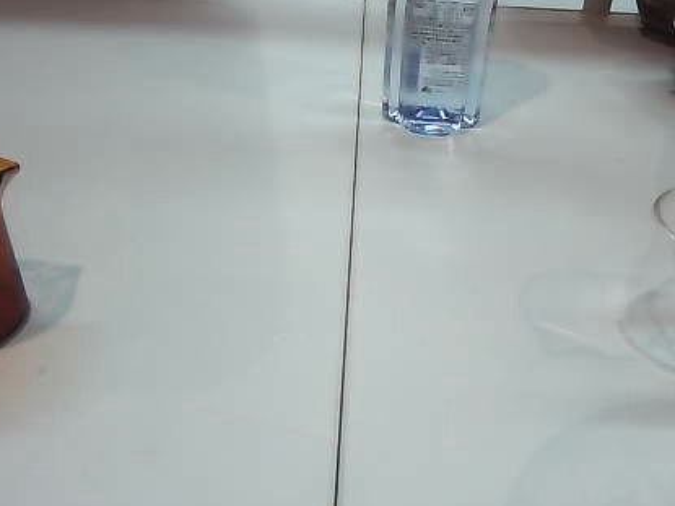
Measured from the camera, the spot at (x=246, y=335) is 29.8cm away.
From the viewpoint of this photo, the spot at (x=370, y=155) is 43.0cm away.
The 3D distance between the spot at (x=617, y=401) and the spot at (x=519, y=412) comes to 3.9cm.
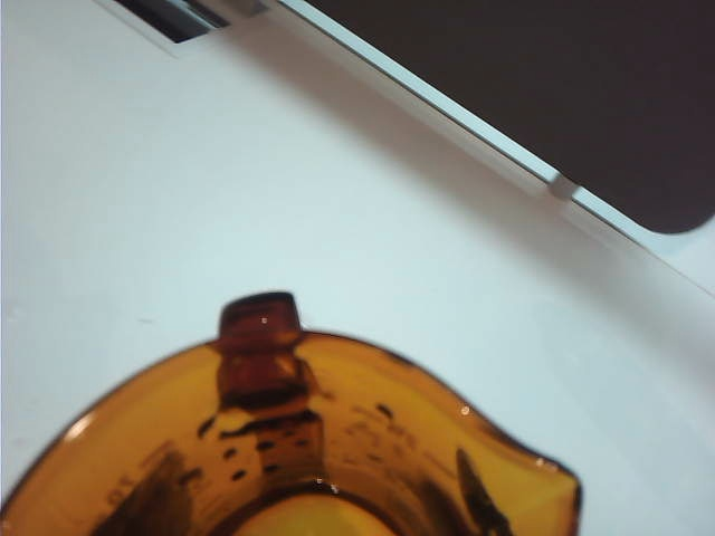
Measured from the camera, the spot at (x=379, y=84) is 47.5cm away.
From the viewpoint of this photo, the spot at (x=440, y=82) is 44.6cm away.
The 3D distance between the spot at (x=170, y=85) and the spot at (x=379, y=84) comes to 18.8cm.
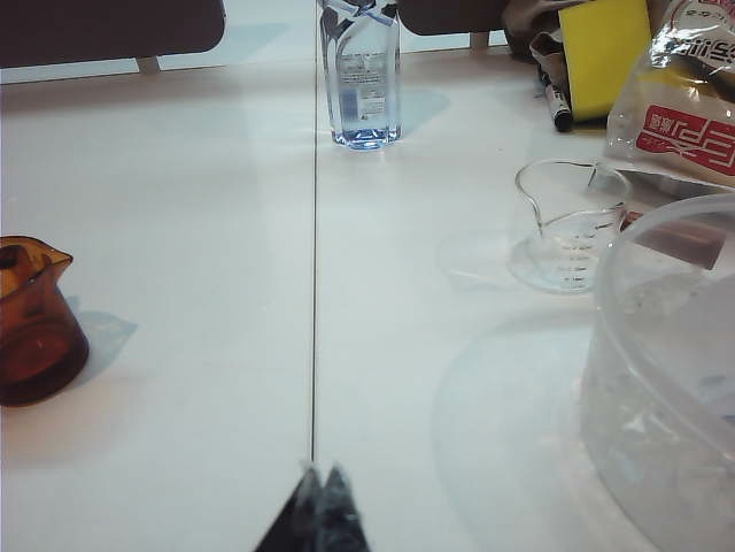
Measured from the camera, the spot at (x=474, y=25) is 62.6cm away.
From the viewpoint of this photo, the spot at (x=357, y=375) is 25.4cm away.
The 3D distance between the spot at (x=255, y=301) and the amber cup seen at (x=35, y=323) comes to 10.6cm.
